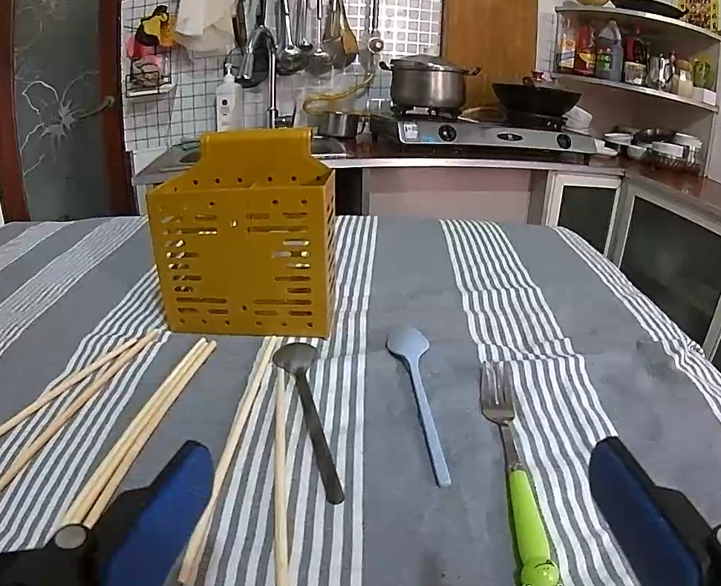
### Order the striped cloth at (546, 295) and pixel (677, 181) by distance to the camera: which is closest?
striped cloth at (546, 295)

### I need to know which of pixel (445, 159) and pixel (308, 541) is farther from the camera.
pixel (445, 159)

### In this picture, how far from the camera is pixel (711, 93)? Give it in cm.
127.7

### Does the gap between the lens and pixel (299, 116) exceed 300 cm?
no

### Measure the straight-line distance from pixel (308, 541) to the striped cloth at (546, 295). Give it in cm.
33.6

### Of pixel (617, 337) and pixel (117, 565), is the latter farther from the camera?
no

